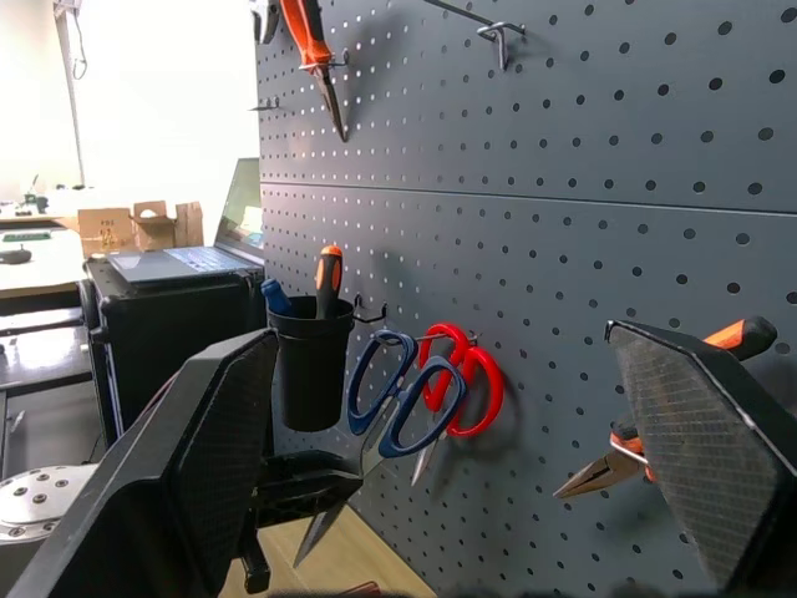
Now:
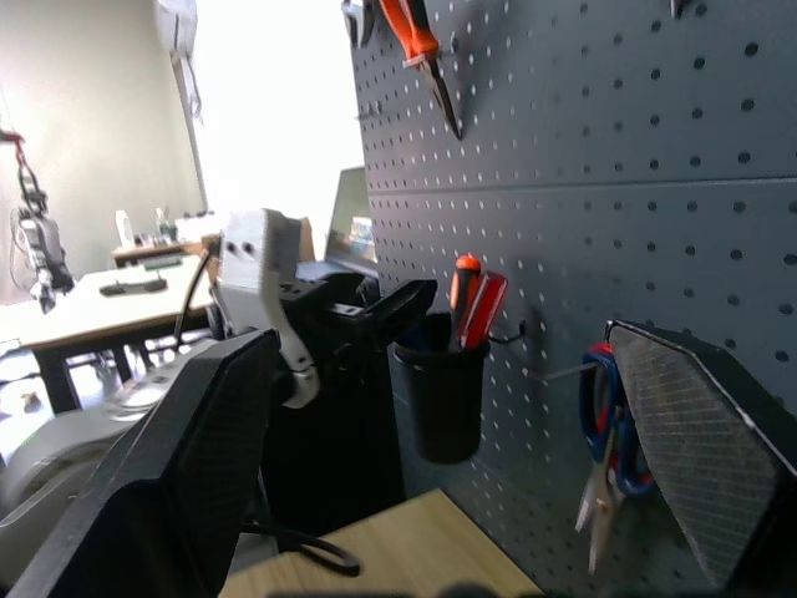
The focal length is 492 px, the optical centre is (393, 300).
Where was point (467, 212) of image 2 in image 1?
[346, 207]
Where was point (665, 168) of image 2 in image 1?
[492, 184]
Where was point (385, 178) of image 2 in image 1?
[277, 170]
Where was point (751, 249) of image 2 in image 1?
[541, 250]
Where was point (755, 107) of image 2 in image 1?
[547, 146]
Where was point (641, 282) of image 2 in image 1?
[472, 273]
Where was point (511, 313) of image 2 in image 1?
[375, 297]
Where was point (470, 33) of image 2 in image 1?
[359, 50]
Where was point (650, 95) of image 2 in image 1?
[485, 126]
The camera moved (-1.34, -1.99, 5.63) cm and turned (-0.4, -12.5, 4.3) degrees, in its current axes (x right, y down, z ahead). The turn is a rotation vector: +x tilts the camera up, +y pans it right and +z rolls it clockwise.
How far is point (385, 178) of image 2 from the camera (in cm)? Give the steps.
In image 1: (277, 170)
Lens distortion: small
With the camera's turn undone = (277, 170) rotated by (0.4, 12.5, -4.3) degrees = (377, 175)
Disparity in x = 377 − 385 = -8 px, too small to triangulate
Depth by eye ≈ 61.1 cm
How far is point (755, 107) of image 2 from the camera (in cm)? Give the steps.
In image 1: (547, 146)
Lens distortion: small
With the camera's turn undone = (547, 146) rotated by (0.4, 12.5, -4.3) degrees = (662, 110)
Disparity in x = 662 − 755 = -93 px
Pixels from centre = 662 − 393 = 269 px
Depth = (focal length × move right − pixels from centre × move ahead) ÷ disparity = (492 × (-1.34) − 269 × 5.63) ÷ (-93) = (-659.28 − 1514.47) ÷ (-93) = -2173.75 ÷ (-93) = 23.4 cm
